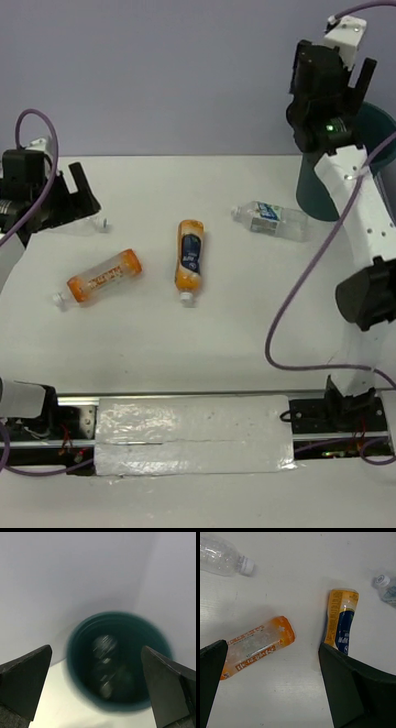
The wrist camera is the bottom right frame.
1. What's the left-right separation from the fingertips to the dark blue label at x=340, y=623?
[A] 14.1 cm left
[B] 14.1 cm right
[B]
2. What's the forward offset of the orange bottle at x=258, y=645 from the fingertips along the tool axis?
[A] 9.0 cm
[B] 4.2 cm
[A]
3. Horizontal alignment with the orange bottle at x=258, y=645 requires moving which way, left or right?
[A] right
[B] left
[B]
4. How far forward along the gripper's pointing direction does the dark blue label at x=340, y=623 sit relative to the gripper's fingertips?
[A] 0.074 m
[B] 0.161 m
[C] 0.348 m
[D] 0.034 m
[B]
